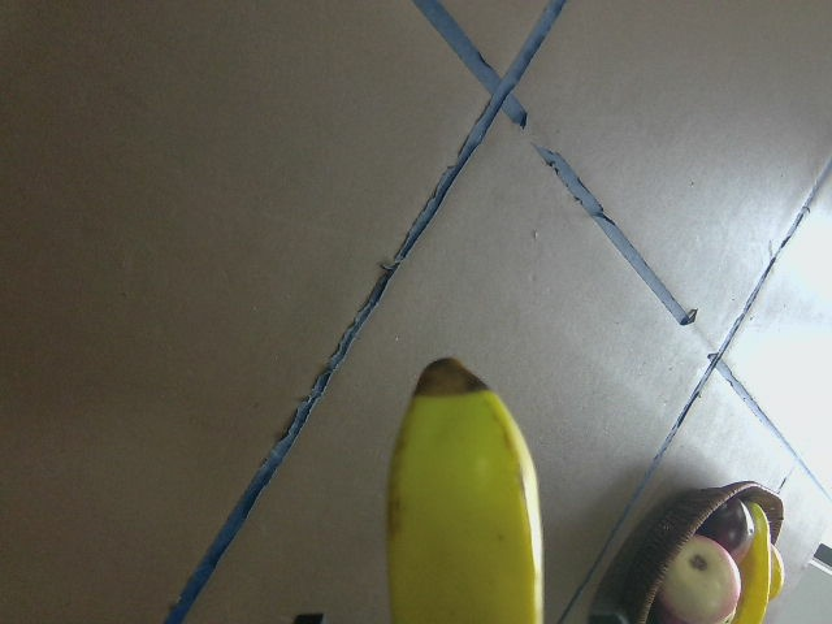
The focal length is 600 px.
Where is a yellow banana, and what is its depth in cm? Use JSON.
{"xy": [463, 510], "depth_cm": 17.5}
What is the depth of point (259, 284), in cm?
27.3
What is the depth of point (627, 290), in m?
0.453
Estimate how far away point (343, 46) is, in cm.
26.0
